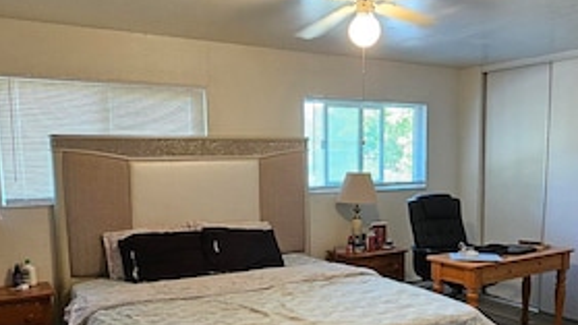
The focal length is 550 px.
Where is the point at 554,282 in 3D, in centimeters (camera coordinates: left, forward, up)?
(-245, 488, -112)

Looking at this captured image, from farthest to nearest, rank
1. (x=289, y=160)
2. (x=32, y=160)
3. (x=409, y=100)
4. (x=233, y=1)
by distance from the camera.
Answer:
(x=409, y=100) → (x=289, y=160) → (x=32, y=160) → (x=233, y=1)

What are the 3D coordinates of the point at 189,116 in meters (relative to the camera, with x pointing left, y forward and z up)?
(0.77, 4.41, 0.34)

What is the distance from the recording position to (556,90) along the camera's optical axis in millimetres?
4940

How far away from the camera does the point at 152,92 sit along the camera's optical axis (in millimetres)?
4268

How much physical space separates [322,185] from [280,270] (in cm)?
152

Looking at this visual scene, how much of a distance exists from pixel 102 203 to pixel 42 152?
548 millimetres

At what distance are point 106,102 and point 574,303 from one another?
4.29 meters

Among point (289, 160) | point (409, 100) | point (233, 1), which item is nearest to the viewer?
point (233, 1)

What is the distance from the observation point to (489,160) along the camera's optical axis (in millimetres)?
5623

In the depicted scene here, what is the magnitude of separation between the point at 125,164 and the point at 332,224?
2.03 meters

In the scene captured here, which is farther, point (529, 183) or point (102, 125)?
point (529, 183)

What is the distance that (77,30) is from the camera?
13.1 feet

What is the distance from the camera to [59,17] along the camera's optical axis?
3.74 meters

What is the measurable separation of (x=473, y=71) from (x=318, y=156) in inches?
78.3

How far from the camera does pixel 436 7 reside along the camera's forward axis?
3.41 m

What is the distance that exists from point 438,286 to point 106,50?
3013mm

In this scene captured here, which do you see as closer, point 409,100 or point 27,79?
point 27,79

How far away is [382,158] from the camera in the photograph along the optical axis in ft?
18.1

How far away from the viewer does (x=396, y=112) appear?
5598 millimetres

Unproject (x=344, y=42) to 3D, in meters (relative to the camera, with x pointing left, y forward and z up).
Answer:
(-0.46, 4.55, 0.96)

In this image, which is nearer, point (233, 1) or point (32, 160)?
point (233, 1)

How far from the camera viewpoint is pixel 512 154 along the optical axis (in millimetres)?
5364
